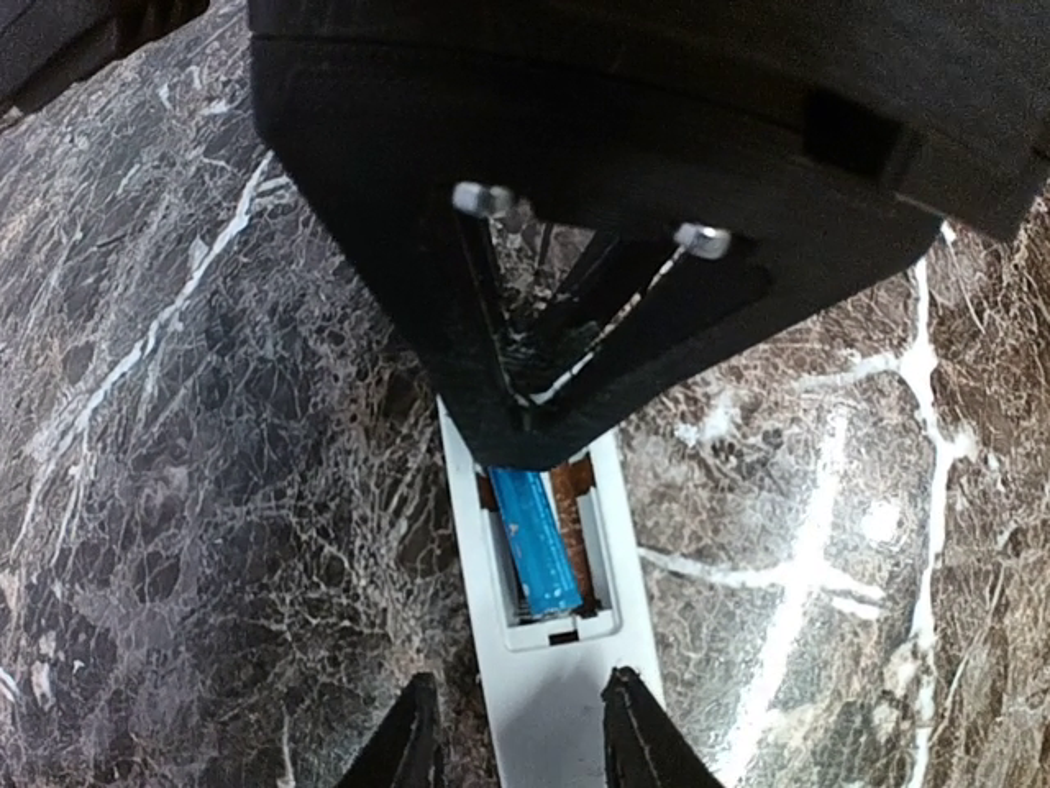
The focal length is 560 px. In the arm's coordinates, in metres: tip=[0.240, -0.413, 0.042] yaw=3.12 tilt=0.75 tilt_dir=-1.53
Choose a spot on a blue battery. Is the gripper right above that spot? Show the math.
Blue battery: pixel (537, 549)
Where the gripper would land: (527, 686)
Error right in the picture ≈ 0.002 m
Error up in the picture ≈ 0.028 m
Picture right, in the arm's axes = (cos(yaw), sin(yaw)) = (cos(3.12), sin(3.12)) = (-1.000, 0.022)
Picture up, in the arm's axes = (-sin(yaw), cos(yaw)) = (-0.022, -1.000)
Move = error right · picture right + error up · picture up = 0.002 · (-1.000, 0.022) + 0.028 · (-0.022, -1.000) = (-0.003, -0.028) m
Goal = tip + move = (0.240, -0.413) + (-0.003, -0.028) = (0.237, -0.441) m
Length of the move = √((-0.003)² + (-0.028)²) = 0.028 m
Lined up (within 0.02 m)? 0.028 ≥ 0.02, so no
